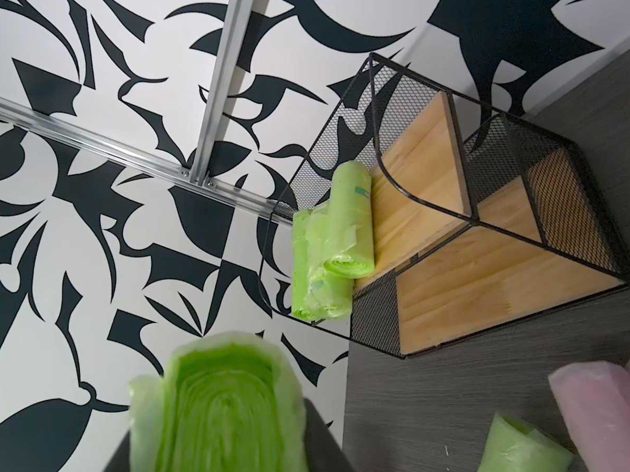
point 293,418 depth from viewpoint (cm)	8.0
lens-to-point 410,51 distance (cm)	49.8
point 416,347 depth (cm)	55.7
